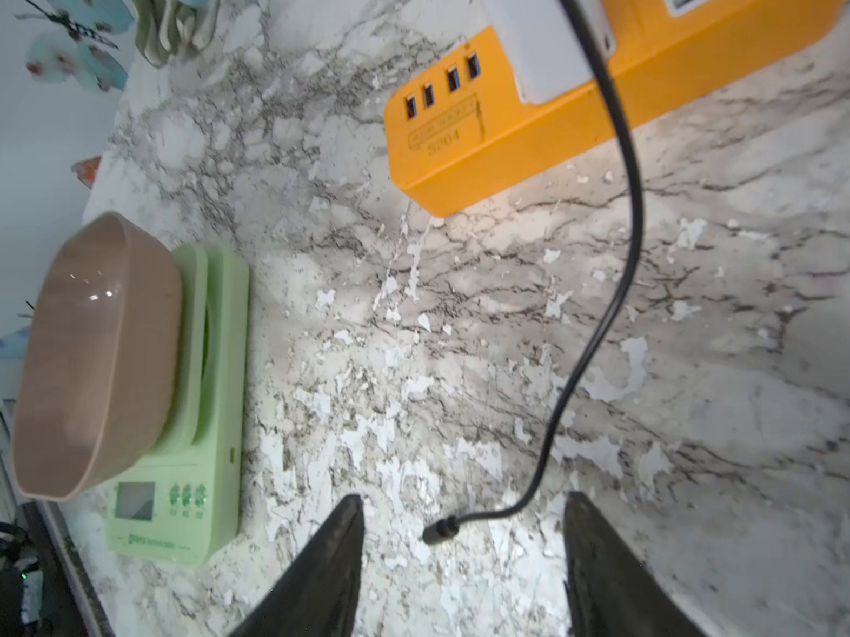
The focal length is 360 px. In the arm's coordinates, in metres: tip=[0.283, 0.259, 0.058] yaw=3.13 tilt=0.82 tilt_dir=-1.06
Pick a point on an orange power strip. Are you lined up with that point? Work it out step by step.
Orange power strip: at (470, 140)
Going straight down, the gripper lands at: (519, 480)
Gap right in the picture: about -0.004 m
Gap up in the picture: about 0.119 m
Picture right, in the arm's axes = (cos(yaw), sin(yaw)) = (cos(3.13), sin(3.13)) = (-1.000, 0.012)
Picture up, in the arm's axes = (-sin(yaw), cos(yaw)) = (-0.012, -1.000)
Move = gap right * picture right + gap up * picture up = -0.004 * (-1.000, 0.012) + 0.119 * (-0.012, -1.000) = (0.003, -0.119) m
Target = tip + move = (0.283, 0.259) + (0.003, -0.119) = (0.286, 0.140) m
Length of the move = sqrt(0.003^2 + (-0.119)^2) = 0.119 m
Lined up (within 0.02 m)? 0.119 >= 0.02, so no
